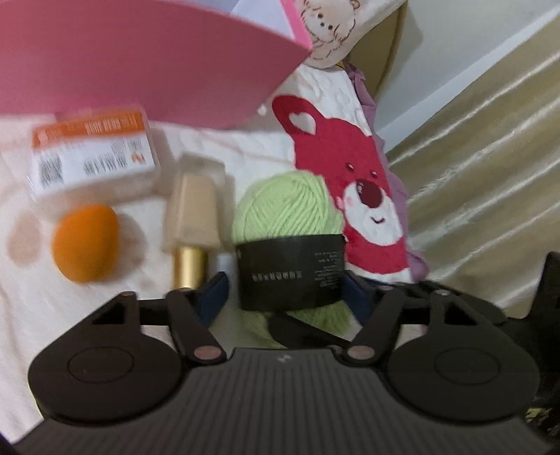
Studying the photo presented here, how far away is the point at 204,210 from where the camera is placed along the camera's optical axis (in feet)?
0.52

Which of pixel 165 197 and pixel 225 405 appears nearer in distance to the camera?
pixel 225 405

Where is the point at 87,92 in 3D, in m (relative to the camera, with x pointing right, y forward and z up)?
(-0.131, 0.122, 0.085)

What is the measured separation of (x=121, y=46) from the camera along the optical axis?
0.332ft

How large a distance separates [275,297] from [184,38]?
0.16 metres

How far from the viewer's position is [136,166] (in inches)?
5.28

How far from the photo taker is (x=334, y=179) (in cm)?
27.5

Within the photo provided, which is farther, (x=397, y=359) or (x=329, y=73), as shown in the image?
(x=329, y=73)

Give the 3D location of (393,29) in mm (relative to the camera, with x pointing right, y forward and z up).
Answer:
(245, 432, 428)

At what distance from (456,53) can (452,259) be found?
61.8cm

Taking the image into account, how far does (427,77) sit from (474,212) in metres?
0.45

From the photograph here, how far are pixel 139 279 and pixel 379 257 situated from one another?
23.9 cm

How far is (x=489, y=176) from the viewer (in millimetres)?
470

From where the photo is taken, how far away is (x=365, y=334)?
0.07 m

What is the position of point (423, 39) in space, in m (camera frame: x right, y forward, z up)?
(0.384, 0.512, 0.496)

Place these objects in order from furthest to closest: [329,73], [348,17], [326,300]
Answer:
[329,73]
[348,17]
[326,300]

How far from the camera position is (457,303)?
7.7 cm

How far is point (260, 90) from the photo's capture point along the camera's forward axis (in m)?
0.17

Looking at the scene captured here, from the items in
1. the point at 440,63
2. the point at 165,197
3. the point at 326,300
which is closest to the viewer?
the point at 326,300

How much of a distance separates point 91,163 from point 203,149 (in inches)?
3.82

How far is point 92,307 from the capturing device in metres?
0.11

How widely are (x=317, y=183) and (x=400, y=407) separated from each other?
13.3 centimetres

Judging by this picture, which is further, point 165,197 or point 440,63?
point 440,63
